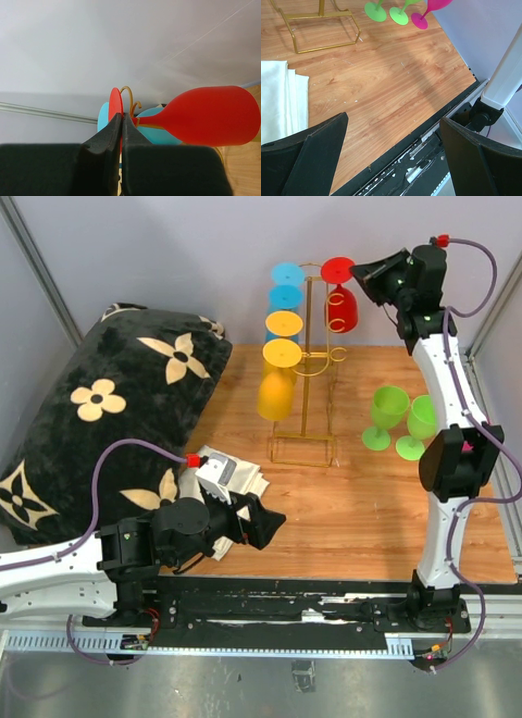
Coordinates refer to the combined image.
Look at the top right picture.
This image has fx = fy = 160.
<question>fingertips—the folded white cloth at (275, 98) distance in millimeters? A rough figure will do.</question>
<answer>approx. 250 millimetres</answer>
